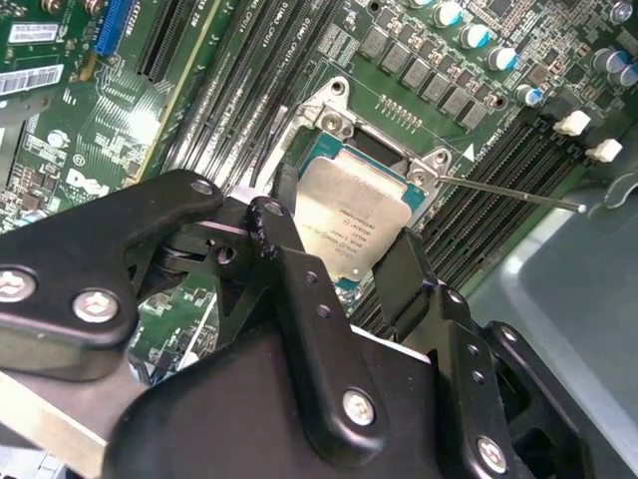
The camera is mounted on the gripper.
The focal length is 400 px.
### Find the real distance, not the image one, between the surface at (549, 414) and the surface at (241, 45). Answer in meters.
About 0.159 m apart.

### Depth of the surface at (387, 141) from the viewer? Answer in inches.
The depth is 6.8 in.

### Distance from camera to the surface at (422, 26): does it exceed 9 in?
no

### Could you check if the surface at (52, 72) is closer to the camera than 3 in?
no

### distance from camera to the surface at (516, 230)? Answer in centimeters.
Maybe 19.9 cm.

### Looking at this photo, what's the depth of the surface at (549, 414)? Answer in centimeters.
It's about 9.2 cm away.

